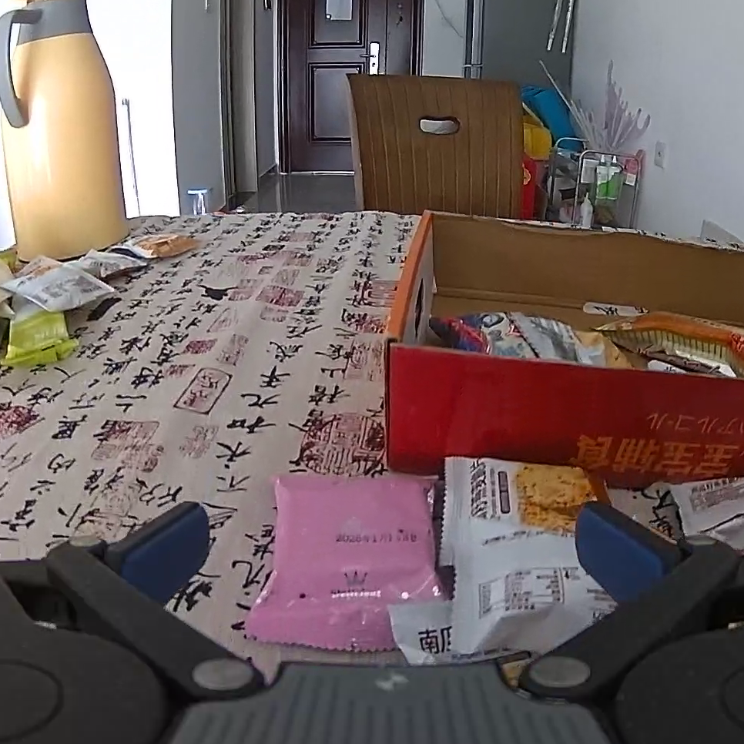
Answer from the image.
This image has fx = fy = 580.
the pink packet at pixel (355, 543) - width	57 mm
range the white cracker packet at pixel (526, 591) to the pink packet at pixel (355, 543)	68 mm
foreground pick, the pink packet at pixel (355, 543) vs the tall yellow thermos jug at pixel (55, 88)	the pink packet
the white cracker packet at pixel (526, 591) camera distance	164 mm
